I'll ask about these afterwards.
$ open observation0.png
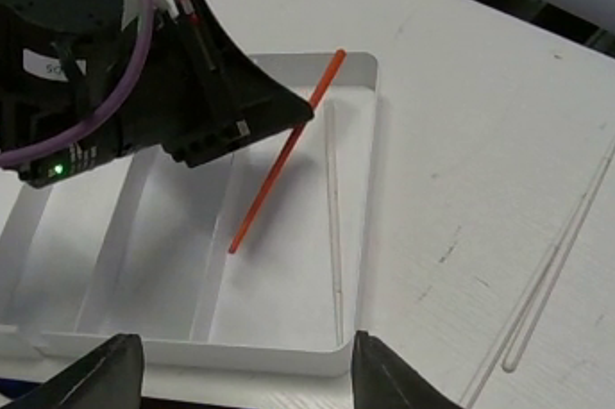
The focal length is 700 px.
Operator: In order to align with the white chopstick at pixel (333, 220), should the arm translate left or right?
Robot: Confirmed: right.
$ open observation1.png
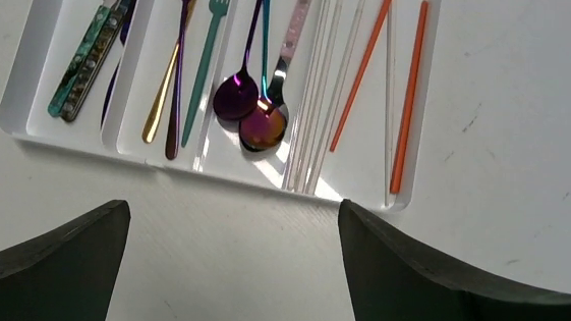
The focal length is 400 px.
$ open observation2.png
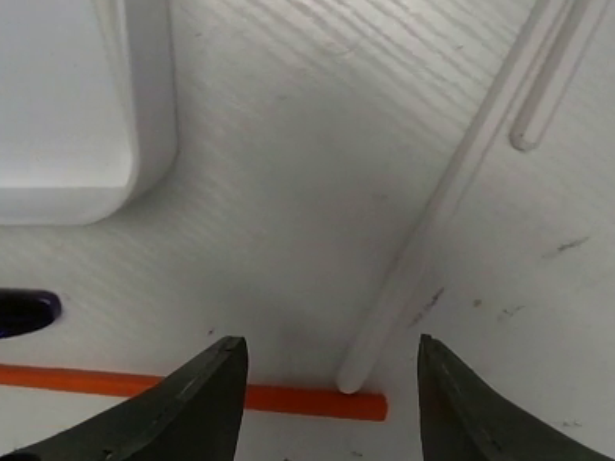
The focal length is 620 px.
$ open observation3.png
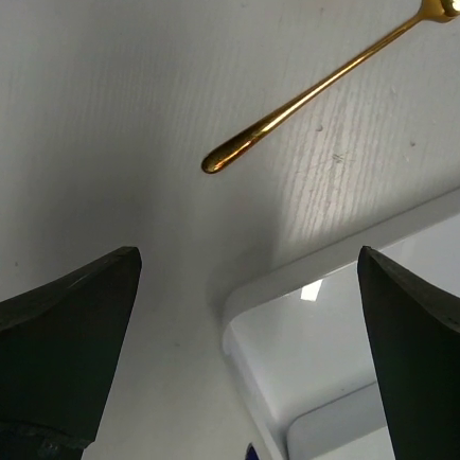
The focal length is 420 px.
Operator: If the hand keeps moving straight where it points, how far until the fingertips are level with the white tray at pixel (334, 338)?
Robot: Around 1.7cm forward.
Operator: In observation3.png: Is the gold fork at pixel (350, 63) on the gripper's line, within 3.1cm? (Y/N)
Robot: N
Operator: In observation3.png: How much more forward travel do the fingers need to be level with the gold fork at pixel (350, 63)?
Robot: 13.1cm from the fingertips.
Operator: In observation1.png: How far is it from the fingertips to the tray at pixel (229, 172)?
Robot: 21.4cm in a straight line.
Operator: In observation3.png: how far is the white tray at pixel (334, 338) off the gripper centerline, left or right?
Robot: Roughly 4.8cm to the right.
